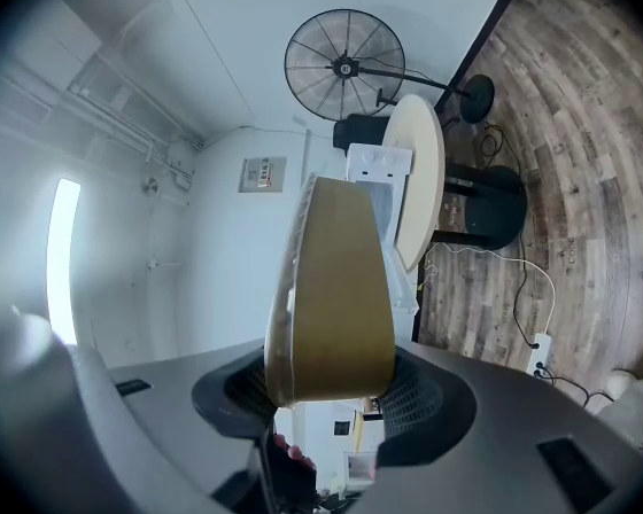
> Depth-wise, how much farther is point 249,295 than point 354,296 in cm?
170.0 cm
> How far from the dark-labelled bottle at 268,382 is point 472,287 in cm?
can't see any dark-labelled bottle
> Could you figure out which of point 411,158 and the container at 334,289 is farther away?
point 411,158
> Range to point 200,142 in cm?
189.3 cm
